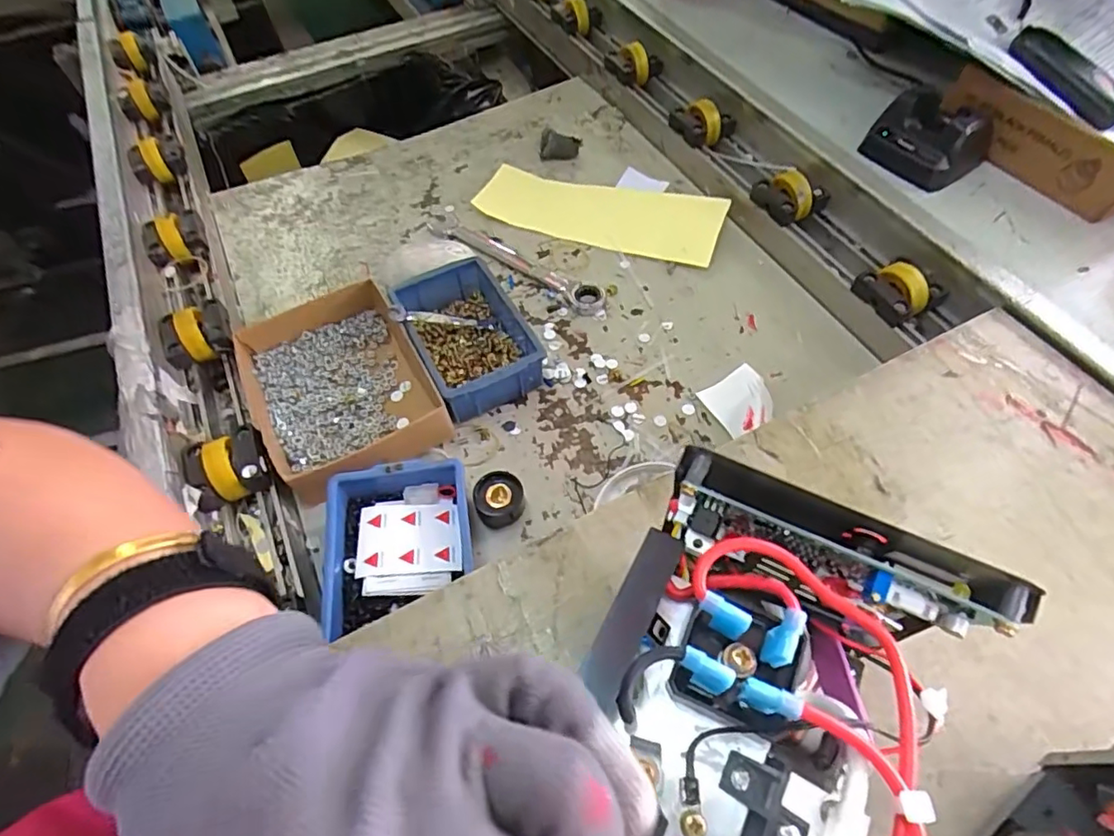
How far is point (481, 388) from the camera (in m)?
0.495
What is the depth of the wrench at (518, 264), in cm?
61.3
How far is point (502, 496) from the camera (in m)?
0.434
